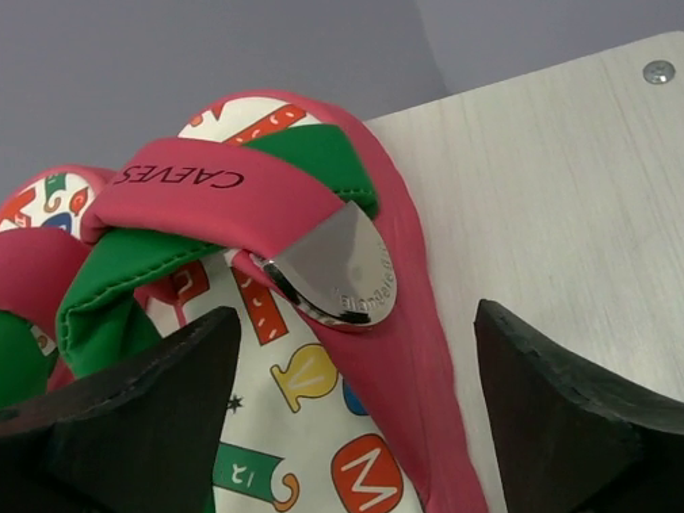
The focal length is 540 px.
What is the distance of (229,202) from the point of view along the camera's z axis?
0.525 feet

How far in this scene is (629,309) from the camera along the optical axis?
17.8 cm

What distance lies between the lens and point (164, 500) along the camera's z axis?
97 mm

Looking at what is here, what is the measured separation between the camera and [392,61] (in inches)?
20.45

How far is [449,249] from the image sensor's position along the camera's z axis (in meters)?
0.214

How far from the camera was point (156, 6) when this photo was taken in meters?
0.388

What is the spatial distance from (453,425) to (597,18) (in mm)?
316

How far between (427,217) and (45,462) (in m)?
0.180

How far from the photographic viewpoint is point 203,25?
0.416m

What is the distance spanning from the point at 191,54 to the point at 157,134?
7.2 centimetres

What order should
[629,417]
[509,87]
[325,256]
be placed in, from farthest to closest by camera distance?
[509,87] → [325,256] → [629,417]

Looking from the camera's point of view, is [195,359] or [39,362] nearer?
[195,359]

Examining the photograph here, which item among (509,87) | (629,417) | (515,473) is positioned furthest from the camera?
(509,87)

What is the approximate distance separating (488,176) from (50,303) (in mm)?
178

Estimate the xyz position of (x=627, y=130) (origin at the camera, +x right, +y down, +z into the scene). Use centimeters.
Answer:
(11.4, -5.0, 20.6)

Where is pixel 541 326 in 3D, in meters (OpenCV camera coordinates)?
(0.071, 0.025, 0.187)

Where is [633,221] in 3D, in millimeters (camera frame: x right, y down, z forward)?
(107, -13, 190)

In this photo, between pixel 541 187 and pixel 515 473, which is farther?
pixel 541 187

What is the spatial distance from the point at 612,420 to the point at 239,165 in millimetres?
135

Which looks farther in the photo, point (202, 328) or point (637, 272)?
point (637, 272)

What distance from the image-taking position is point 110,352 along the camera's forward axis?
6.46 inches

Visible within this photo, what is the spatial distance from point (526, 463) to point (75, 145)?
1.357 ft

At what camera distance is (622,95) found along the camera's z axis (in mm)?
213
